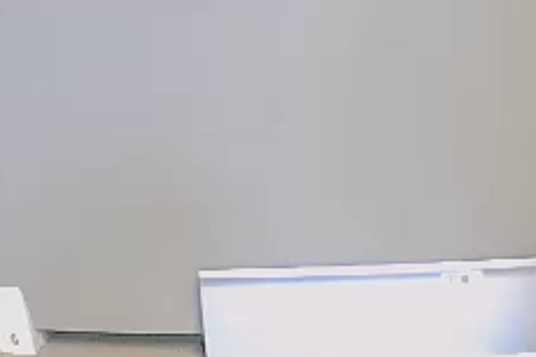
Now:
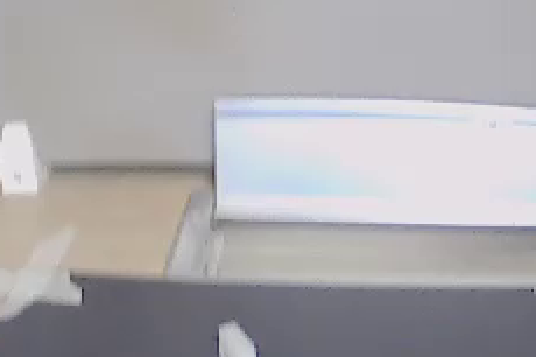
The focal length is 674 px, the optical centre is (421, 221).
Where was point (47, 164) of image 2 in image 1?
[43, 330]
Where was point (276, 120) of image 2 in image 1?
[257, 288]
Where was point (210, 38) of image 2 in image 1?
[188, 208]
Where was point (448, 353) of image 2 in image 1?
out of view
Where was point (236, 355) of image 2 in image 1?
out of view
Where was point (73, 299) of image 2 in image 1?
out of view
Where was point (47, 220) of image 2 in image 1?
out of view
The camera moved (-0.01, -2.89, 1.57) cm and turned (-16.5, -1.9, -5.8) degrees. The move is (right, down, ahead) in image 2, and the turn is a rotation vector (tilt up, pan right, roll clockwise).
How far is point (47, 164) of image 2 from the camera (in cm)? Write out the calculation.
Same point in image 1: (43, 330)
Lens distortion: too large to triangulate
Estimated depth ≈ 46.4 cm
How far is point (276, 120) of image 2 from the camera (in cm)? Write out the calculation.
Same point in image 1: (257, 288)
Lens distortion: too large to triangulate
Estimated depth ≈ 45.9 cm
